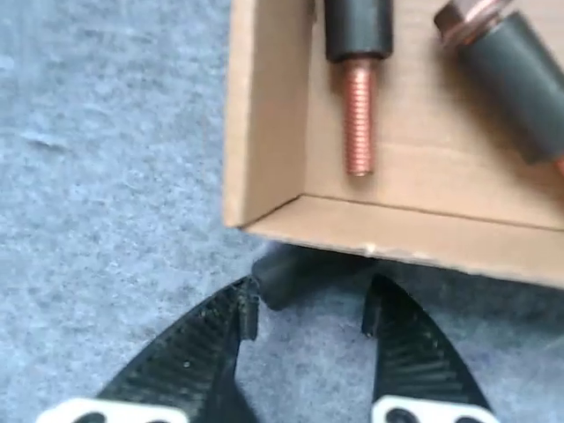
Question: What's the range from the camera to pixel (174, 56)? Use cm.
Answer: 12.7 centimetres

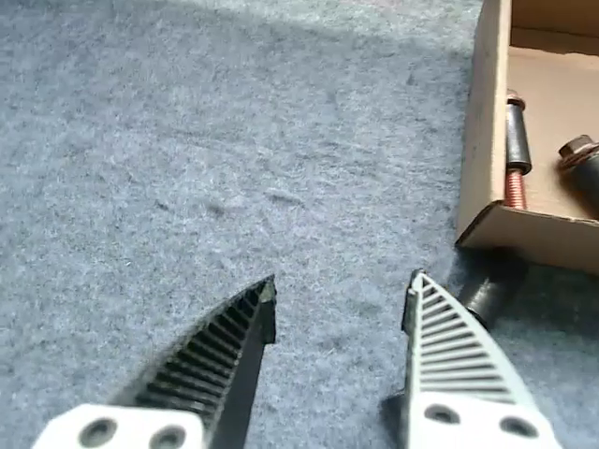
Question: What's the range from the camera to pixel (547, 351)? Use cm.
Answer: 18.1 centimetres

